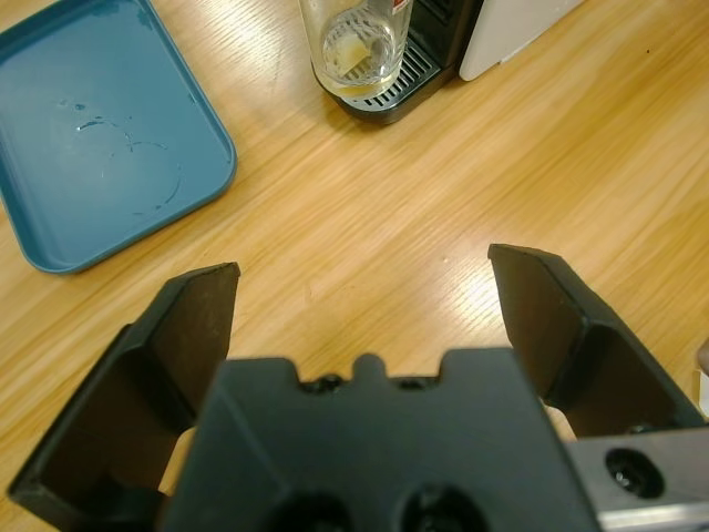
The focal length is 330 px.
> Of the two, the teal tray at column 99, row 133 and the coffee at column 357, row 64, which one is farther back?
the teal tray
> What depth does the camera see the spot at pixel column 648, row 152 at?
about 26.6 centimeters
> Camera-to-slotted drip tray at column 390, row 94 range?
about 24.4 centimeters
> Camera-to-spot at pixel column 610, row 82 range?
about 27.7 centimeters
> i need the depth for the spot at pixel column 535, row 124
about 26.9 centimeters
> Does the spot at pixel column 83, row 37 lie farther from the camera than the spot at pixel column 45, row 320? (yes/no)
yes
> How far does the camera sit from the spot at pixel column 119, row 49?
about 27.1 centimeters
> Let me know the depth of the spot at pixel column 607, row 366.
about 7.3 centimeters
